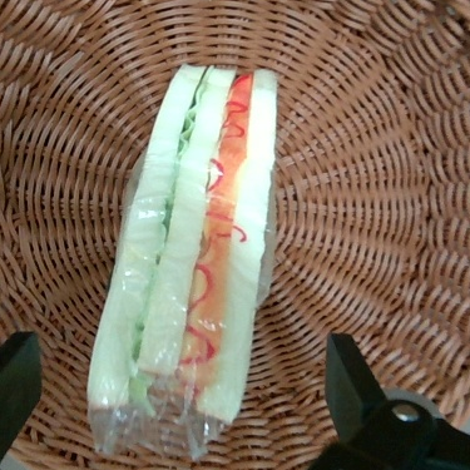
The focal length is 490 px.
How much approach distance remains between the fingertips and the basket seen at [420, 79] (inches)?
3.5in.
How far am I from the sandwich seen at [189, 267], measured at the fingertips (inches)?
1.0in.
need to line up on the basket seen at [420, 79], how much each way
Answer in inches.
4.3in to the right; 3.6in up.
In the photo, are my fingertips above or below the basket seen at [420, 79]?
Below.
